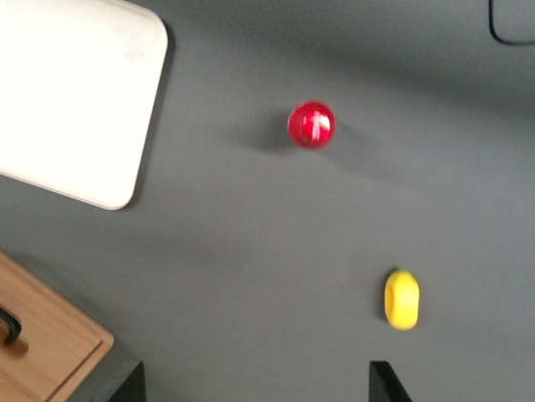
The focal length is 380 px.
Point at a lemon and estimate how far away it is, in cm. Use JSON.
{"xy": [401, 299], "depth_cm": 52.1}
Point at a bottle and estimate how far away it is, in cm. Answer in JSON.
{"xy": [310, 126], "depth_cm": 34.0}
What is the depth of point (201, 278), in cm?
57.1
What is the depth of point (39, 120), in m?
0.513
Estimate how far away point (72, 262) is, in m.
0.571
